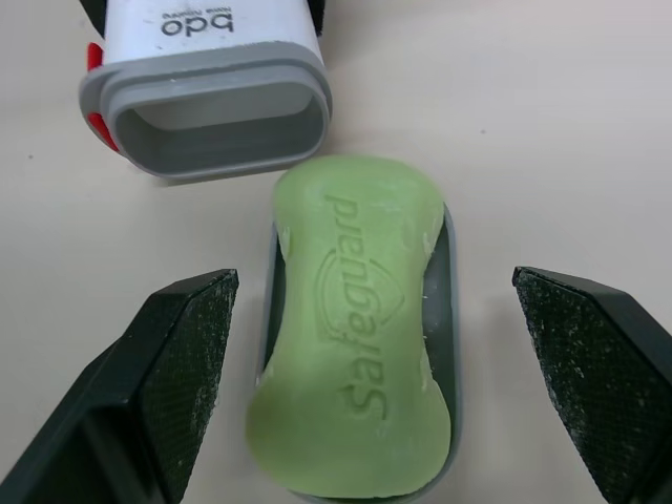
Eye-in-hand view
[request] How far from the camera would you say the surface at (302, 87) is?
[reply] I'd estimate 119 mm.
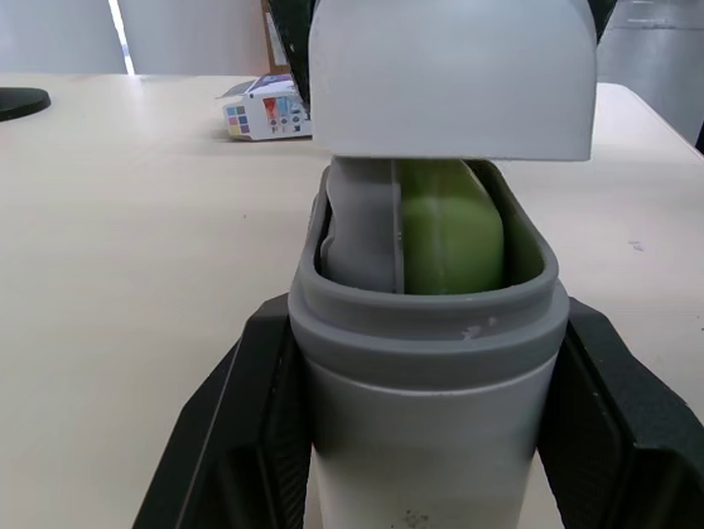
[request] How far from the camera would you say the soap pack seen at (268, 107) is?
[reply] I'd estimate 365 mm.
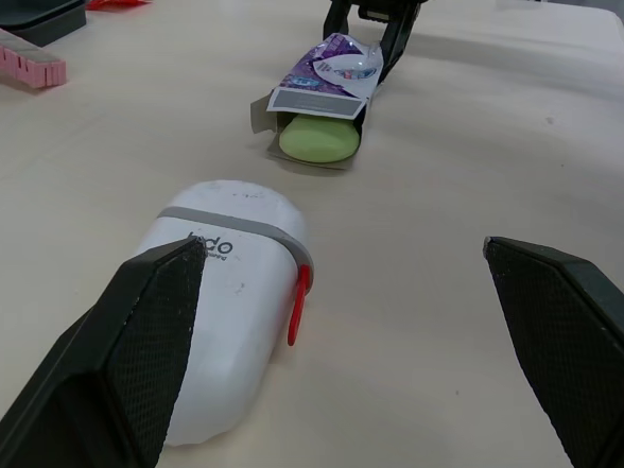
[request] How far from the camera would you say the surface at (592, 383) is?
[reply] I'd estimate 64 mm.
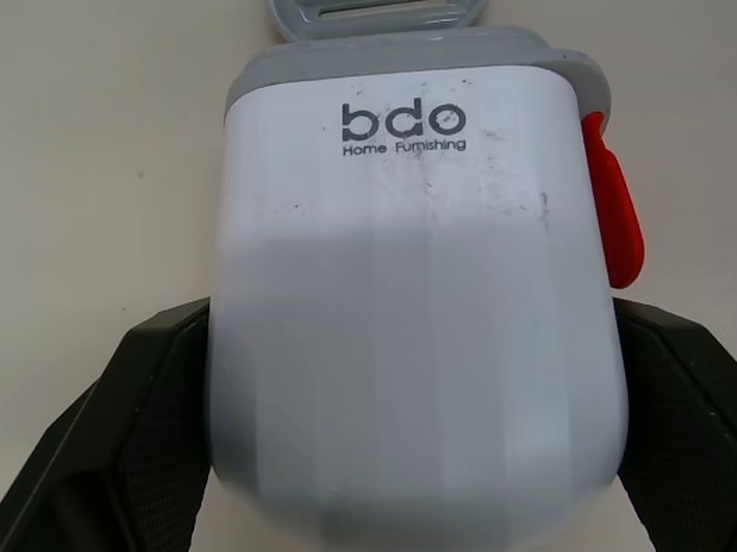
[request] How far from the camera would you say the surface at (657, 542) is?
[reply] I'd estimate 74 mm.
